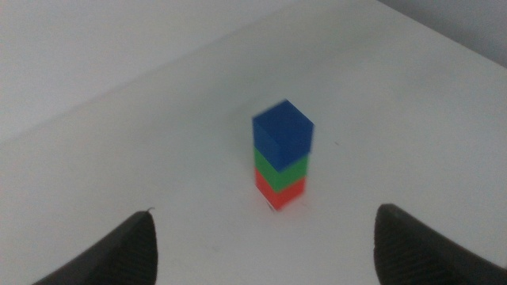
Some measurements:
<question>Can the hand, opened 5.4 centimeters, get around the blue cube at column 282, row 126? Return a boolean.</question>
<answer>False</answer>
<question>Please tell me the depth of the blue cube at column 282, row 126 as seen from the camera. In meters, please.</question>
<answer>0.396 meters</answer>
